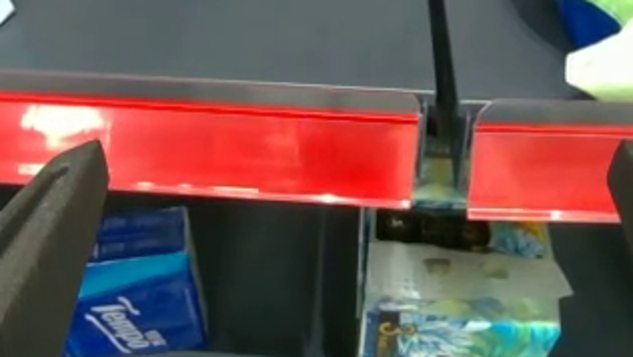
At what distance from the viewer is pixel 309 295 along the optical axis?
663mm

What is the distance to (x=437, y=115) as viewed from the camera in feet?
0.842

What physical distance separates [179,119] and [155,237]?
31.5cm

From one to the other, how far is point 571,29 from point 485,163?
0.232 ft

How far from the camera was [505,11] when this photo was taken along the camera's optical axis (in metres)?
0.295

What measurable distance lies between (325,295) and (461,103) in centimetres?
44.2

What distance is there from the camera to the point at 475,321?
0.449 m

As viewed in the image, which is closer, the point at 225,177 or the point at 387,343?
the point at 225,177

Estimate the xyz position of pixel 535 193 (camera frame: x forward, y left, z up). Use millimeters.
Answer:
(251, -82, -6)

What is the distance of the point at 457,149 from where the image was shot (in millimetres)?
252

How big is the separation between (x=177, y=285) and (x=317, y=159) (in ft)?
1.128

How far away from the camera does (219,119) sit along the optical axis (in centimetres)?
23.9

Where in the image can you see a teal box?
(455, 325)

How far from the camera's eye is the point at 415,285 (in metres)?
0.453

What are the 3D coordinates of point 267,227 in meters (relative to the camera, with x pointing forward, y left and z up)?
(0.713, 0.054, -0.053)

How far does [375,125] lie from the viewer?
0.239 metres

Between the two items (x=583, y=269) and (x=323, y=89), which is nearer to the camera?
(x=323, y=89)

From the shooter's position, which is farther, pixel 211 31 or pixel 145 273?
pixel 145 273
